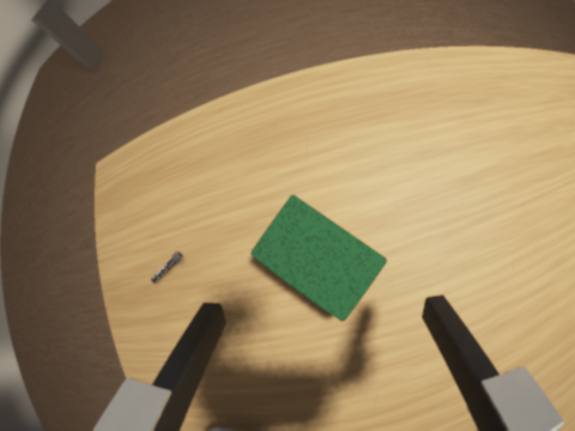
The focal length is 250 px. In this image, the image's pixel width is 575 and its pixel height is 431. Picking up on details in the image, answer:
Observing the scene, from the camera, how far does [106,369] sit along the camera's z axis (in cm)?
126.6

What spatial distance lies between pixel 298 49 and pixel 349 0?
65.7cm

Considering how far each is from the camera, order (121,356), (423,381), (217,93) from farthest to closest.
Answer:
(217,93) > (121,356) > (423,381)

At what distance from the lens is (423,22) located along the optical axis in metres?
1.199

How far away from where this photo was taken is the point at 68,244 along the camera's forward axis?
149.8 cm

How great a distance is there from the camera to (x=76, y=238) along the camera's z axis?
4.860 feet

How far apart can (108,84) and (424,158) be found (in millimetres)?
2602

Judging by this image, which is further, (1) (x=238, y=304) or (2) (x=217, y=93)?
(2) (x=217, y=93)

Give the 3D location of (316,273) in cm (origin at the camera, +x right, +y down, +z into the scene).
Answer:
(2.1, 4.2, 18.0)

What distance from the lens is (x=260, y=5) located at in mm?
1492

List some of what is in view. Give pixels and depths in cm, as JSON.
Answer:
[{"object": "bolt", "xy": [169, 266], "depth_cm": 24.0}, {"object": "sponge", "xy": [318, 258], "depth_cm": 18.2}]

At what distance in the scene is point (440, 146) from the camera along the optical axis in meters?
0.211

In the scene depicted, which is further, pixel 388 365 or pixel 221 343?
pixel 221 343

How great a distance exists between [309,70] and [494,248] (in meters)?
0.272

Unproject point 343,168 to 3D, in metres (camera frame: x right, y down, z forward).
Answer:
(0.051, -0.044, 0.228)

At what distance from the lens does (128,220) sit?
27.3cm

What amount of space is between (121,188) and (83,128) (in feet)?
7.476

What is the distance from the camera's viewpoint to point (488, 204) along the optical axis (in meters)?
0.192
